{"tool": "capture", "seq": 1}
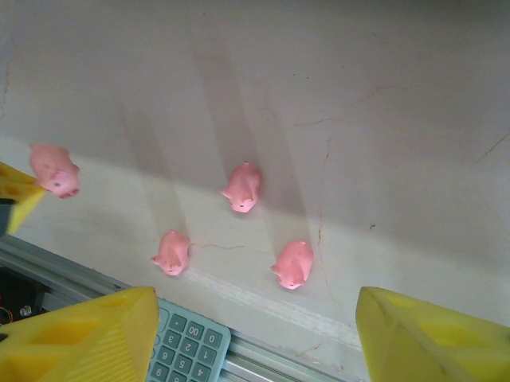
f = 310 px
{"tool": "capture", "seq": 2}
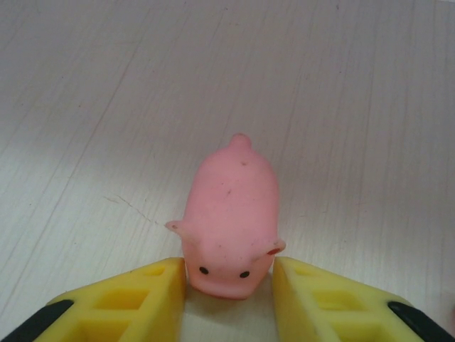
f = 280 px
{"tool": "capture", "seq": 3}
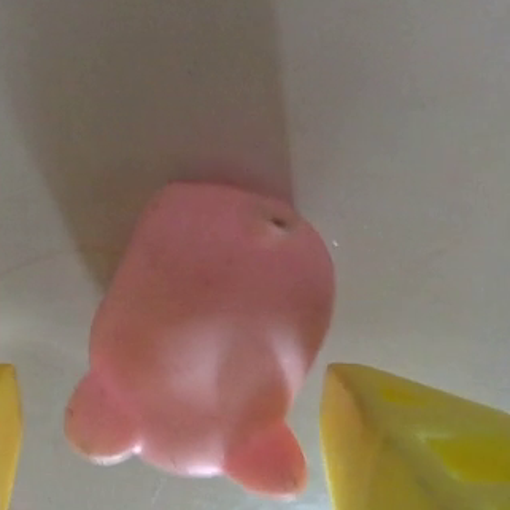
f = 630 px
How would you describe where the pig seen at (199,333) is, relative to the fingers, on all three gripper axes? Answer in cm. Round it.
0 cm right, 2 cm up, 1 cm back
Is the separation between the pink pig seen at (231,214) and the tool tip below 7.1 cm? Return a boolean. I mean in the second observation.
true
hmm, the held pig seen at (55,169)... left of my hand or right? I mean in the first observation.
left
